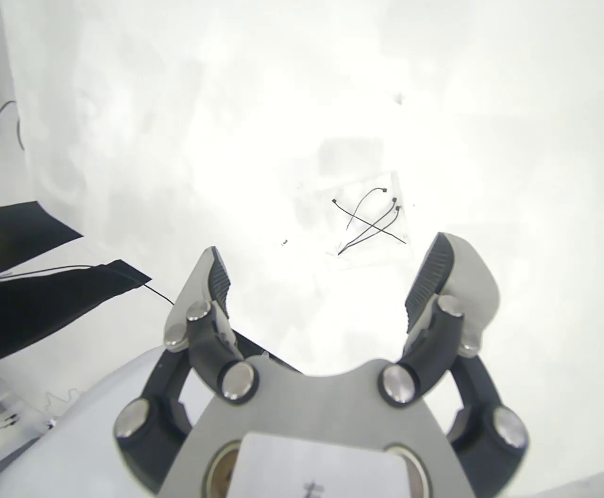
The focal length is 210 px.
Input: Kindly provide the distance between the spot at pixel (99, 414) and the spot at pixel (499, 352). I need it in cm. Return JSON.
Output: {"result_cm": 52.2}
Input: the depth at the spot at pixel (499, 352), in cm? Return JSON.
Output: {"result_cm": 25.7}
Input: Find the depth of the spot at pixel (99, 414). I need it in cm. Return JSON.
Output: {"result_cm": 27.8}
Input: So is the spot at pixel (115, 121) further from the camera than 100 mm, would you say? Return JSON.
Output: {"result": true}
